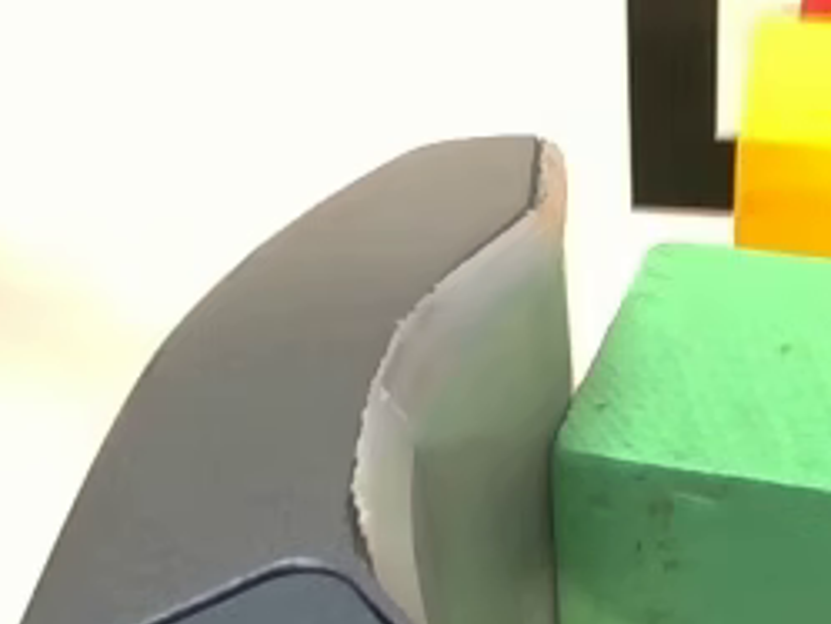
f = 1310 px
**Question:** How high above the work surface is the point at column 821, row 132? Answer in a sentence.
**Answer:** It's 0.079m up.

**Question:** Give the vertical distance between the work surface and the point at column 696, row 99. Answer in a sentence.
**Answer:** Its height is 0.000m.

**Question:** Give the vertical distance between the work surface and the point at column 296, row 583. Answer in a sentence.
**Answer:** It's 0.196m up.

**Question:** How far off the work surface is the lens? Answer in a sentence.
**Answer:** The camera is at 0.245m.

